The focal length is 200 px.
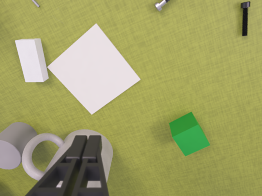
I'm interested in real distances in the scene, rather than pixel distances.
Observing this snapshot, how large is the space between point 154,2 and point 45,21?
13.2 centimetres

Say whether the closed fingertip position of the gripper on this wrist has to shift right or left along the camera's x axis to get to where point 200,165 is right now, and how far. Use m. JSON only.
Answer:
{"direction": "right", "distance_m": 0.138}

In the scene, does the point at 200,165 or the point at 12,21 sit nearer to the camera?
the point at 12,21

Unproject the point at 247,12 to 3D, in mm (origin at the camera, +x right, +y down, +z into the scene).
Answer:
(131, -97, 222)

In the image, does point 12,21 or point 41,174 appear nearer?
point 41,174

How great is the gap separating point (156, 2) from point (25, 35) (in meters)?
0.165

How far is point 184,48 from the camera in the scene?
0.241m

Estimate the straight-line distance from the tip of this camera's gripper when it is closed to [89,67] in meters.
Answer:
0.141

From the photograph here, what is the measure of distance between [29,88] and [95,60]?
10.5cm

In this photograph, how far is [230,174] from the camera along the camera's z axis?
1.026ft

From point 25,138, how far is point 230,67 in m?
0.291

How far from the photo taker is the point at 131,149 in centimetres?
30.5

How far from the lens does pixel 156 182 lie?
0.328 m

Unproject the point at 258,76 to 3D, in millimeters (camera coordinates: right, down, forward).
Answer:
(160, -28, 249)

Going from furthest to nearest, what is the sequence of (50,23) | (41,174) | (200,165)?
(200,165)
(50,23)
(41,174)

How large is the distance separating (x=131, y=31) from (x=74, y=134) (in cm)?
16.5

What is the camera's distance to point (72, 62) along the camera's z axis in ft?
0.833

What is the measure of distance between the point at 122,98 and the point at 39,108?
0.404ft

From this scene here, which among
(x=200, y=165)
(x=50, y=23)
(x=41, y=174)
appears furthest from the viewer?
(x=200, y=165)

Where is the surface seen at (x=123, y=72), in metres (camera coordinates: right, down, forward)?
(-0.009, -0.033, 0.255)

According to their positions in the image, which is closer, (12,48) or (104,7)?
(104,7)

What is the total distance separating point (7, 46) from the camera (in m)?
0.254

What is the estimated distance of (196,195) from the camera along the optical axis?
334mm

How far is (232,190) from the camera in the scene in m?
0.325

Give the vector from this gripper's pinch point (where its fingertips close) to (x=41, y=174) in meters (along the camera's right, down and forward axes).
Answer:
(-0.070, 0.055, 0.084)

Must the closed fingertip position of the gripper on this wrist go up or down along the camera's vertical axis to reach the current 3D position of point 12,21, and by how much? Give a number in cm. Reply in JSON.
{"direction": "up", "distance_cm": 12.4}

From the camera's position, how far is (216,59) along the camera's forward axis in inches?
9.61
